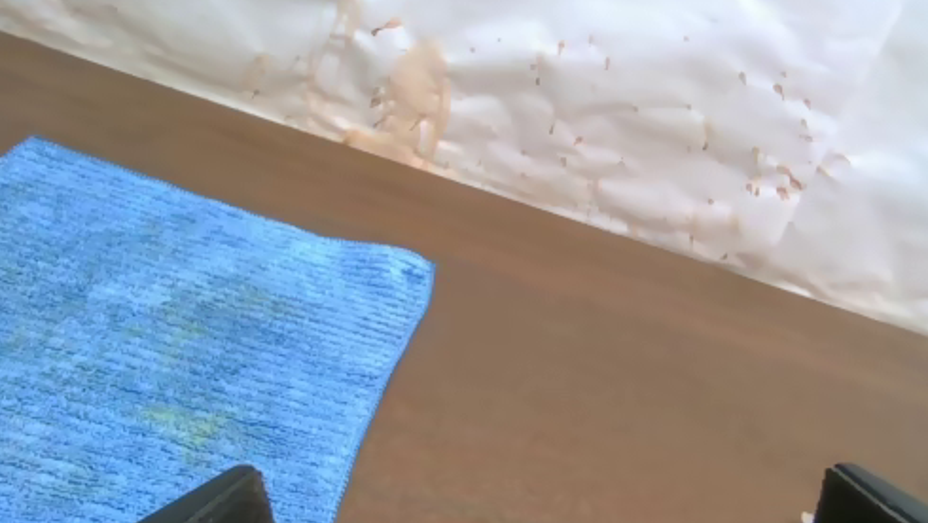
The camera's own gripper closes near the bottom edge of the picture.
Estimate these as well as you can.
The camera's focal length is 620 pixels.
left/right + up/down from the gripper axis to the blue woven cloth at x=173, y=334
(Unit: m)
left by 0.200 / down by 0.097
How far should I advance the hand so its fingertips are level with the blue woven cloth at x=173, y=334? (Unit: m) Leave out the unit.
0.191
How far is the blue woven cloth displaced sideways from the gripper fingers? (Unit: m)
left by 0.200
